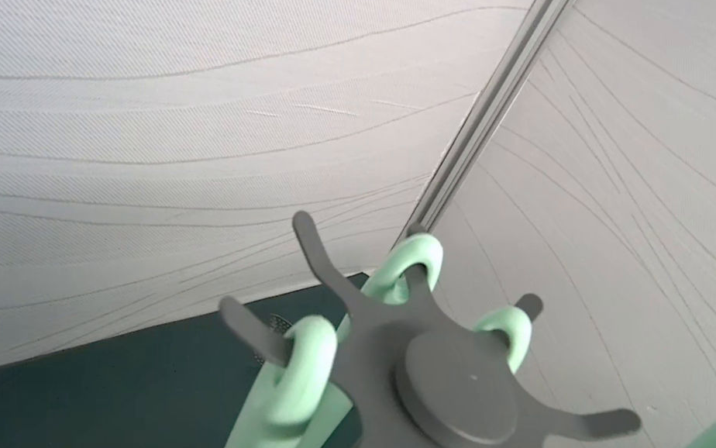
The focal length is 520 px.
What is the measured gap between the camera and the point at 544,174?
2.262 ft

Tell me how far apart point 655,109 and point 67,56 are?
1.878 feet

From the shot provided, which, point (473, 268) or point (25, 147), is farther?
point (473, 268)

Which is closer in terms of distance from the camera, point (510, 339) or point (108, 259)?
point (510, 339)

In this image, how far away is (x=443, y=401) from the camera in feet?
0.329

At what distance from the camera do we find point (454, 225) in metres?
0.788

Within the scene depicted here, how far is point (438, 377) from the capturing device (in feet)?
0.346

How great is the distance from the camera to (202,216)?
540 mm

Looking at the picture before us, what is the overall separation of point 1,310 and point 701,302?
702 millimetres

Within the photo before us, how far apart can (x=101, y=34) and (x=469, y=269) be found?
0.556 meters

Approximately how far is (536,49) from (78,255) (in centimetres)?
56.2

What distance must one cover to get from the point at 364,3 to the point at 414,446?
462 millimetres

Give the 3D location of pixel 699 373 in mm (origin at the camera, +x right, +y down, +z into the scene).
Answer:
(387, 161, 572)

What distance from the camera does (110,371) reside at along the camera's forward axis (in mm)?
516

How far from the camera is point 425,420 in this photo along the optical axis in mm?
98

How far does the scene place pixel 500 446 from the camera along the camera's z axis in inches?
4.02

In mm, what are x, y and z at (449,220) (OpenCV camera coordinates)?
(139, 0, 793)

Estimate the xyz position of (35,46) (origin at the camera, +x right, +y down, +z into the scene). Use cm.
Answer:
(-20.7, -10.3, 35.3)

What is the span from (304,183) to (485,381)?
50.7 cm

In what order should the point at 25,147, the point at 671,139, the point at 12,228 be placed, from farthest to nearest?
the point at 671,139
the point at 12,228
the point at 25,147

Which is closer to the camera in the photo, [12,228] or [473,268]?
[12,228]

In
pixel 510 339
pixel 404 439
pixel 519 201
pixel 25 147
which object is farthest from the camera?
pixel 519 201

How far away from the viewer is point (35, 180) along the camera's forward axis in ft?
1.333
